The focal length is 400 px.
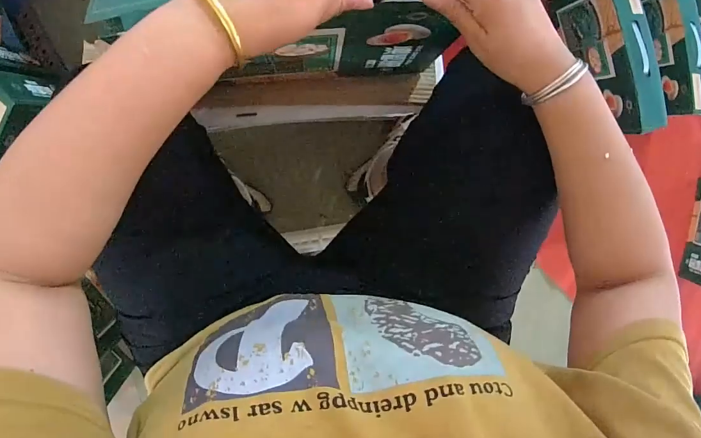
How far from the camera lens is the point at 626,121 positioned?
2.045 ft

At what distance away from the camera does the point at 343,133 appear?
75.3cm

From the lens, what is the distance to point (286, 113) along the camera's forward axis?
0.493m

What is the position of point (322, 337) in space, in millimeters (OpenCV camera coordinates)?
(-16, 75, 240)

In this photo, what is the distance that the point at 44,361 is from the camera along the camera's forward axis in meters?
0.151

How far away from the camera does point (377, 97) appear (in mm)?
492

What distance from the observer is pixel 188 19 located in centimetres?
19.0

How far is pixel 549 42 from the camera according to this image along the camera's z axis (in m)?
0.242

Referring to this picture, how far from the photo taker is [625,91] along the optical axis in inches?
23.98

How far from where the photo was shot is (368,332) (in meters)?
0.244

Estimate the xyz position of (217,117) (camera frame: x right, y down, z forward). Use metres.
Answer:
(-0.167, -0.127, 0.469)

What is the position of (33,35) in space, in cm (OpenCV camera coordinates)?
(-68.9, -38.4, 58.5)
